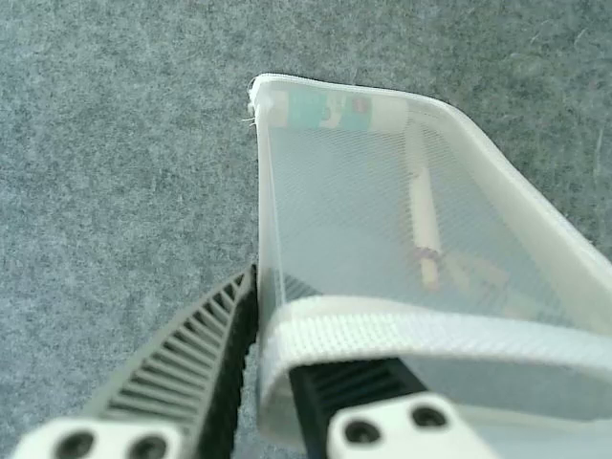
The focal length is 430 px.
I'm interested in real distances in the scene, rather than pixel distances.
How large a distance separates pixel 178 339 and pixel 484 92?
0.23m

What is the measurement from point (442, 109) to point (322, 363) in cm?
20.6

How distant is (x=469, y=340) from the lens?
0.332 ft

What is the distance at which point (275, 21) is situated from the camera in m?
0.26

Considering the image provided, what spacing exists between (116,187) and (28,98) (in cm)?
7.4

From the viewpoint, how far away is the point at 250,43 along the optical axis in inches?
10.10

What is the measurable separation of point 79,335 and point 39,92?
0.15m

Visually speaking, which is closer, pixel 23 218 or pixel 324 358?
pixel 324 358

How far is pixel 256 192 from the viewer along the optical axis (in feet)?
0.86

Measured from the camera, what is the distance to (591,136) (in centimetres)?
25.8

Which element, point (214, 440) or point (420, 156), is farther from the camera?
point (420, 156)

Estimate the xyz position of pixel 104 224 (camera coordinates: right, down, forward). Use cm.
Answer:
(-12.1, -0.5, 26.1)

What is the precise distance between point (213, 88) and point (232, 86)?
1.1cm

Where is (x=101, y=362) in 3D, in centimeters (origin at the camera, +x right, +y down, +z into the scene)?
(-12.5, 8.0, 26.6)

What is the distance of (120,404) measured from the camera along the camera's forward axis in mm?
82

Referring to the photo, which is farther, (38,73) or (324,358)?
(38,73)

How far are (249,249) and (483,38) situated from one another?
18.7 cm

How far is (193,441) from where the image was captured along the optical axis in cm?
7.4

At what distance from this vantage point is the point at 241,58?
25.7 cm

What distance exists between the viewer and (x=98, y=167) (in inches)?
10.23

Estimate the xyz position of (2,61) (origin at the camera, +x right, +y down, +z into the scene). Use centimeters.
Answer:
(-18.0, -10.1, 25.6)
